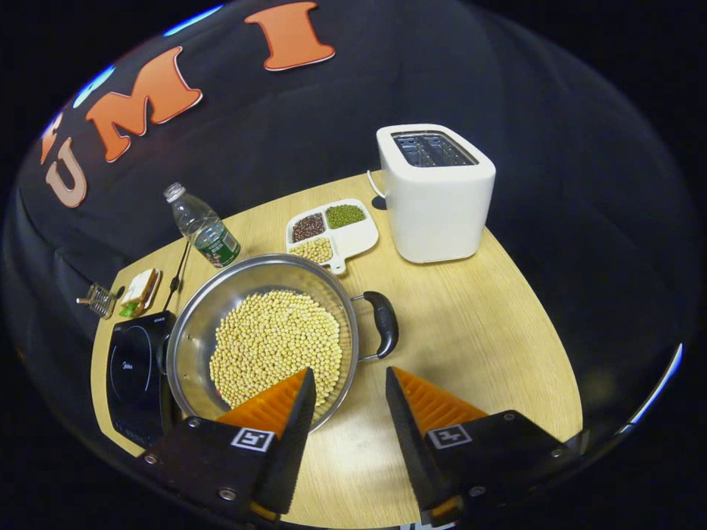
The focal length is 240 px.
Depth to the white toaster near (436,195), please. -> It's 24.5 cm away.
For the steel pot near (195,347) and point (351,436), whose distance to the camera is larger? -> The steel pot near (195,347) is the more distant one.
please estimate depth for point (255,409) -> That's 8.7 cm.
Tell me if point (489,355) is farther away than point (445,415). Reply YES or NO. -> YES.
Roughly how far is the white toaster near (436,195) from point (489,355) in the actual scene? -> Close to 22.5 cm.
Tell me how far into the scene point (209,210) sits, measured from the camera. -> 30.9 cm.
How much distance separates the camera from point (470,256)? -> Looks like 34.0 cm.
